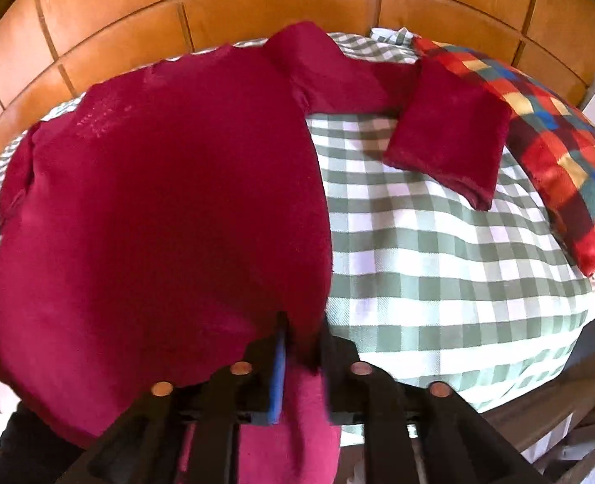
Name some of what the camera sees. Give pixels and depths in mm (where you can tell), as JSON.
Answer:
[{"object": "green-white checked cloth", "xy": [427, 278], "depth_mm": 140}, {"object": "colourful checked pillow", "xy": [553, 144]}]

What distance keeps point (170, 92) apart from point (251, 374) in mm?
316

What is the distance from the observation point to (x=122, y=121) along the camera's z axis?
235mm

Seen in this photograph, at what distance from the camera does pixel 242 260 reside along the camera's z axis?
0.470ft

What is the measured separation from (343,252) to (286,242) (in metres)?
0.035

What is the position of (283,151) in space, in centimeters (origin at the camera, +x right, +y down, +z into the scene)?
(-1.0, -6.4, 17.5)

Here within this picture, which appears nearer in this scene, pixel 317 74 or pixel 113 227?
pixel 113 227

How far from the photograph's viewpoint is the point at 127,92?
274mm

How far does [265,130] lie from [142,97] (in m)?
0.218

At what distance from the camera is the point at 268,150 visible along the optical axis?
17.8cm

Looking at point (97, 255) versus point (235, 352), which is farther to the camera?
point (97, 255)

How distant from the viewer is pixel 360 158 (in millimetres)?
196

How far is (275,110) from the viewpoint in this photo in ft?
0.667

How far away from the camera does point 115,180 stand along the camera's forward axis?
185mm

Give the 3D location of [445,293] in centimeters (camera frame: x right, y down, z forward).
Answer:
(8.9, 3.0, 13.5)

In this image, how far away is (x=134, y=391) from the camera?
4.19 inches

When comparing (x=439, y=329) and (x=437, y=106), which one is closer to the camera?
(x=439, y=329)

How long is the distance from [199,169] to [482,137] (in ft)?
0.788
